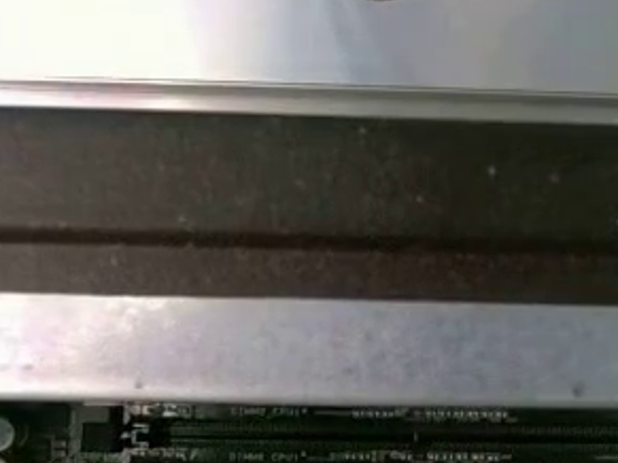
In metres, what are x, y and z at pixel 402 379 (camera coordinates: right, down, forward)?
(0.006, 0.010, 0.054)

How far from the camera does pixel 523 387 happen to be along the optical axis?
53 millimetres

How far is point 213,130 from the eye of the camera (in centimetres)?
5.6

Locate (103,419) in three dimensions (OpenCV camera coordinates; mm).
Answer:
(-44, 41, 190)

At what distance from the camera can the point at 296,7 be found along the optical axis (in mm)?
248

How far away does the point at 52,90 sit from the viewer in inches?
9.86

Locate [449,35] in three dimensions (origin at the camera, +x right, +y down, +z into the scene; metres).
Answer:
(0.041, -0.057, 0.243)

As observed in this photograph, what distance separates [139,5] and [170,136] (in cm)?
20.7

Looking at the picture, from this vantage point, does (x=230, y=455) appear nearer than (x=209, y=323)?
No

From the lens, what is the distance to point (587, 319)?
5.4cm

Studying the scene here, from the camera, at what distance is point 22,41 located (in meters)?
0.252

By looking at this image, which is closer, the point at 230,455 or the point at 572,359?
the point at 572,359

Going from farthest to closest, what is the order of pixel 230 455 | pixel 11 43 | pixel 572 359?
pixel 11 43 > pixel 230 455 > pixel 572 359

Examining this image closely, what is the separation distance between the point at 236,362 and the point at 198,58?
0.203 metres

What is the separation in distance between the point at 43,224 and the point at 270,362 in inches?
0.67

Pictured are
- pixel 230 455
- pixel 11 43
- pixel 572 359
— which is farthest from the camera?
pixel 11 43

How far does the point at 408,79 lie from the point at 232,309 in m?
0.196

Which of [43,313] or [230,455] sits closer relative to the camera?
[43,313]

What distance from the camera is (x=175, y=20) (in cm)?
25.0

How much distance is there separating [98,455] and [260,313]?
14.9cm

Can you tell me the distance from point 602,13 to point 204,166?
0.215 metres

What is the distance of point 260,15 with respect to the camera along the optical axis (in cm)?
24.8

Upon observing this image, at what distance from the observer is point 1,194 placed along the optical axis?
0.057 metres
